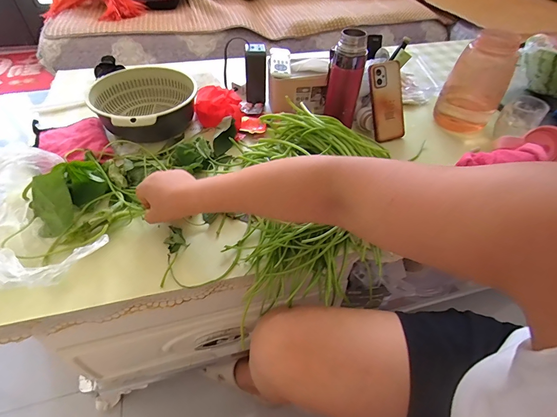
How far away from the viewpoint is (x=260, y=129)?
69.0 cm

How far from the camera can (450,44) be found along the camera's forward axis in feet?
3.620

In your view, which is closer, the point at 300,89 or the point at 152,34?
the point at 300,89

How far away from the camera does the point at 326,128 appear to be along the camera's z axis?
548 mm

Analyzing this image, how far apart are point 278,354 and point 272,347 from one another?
11 mm

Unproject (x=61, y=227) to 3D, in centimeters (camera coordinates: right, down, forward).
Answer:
(-34.3, 3.0, 50.0)

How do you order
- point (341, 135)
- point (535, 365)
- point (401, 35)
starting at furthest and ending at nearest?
point (401, 35), point (341, 135), point (535, 365)

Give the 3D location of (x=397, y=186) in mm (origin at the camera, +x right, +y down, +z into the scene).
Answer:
(116, -21, 307)

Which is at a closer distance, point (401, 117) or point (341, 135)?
point (341, 135)

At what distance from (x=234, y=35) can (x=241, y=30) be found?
0.117 feet

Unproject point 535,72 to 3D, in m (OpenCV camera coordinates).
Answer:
(0.707, -0.375, 0.871)

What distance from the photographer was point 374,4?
68.34 inches

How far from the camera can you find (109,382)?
26.38 inches

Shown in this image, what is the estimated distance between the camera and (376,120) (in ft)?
2.326

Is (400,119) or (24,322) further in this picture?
(400,119)

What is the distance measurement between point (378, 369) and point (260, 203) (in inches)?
10.22

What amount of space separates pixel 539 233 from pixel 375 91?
0.545m

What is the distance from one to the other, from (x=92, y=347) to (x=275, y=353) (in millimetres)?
378

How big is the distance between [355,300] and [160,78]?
691 millimetres

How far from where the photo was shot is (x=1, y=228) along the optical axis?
49.6 cm

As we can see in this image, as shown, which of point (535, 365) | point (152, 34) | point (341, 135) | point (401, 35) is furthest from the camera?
point (401, 35)

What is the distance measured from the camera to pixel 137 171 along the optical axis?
1.887 feet

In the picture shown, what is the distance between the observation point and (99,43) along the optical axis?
4.009 ft
